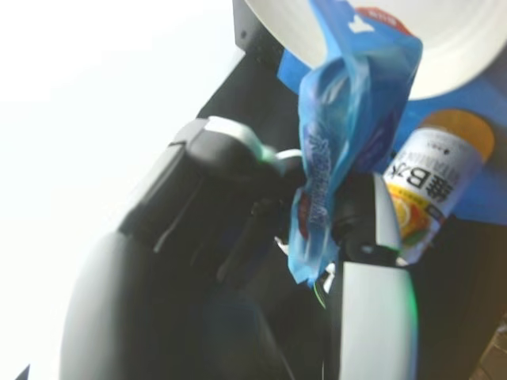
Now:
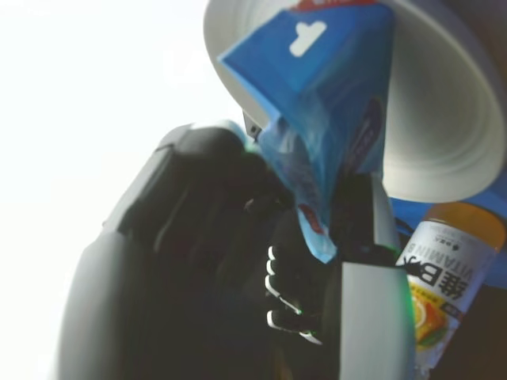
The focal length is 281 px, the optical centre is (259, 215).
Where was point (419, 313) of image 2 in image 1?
[404, 214]
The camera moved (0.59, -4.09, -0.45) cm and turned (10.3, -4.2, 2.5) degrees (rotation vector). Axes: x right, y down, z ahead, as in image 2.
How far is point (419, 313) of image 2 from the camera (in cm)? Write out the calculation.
Match in image 1: (404, 214)
Lens distortion: too large to triangulate
Depth by eye ≈ 19.1 cm
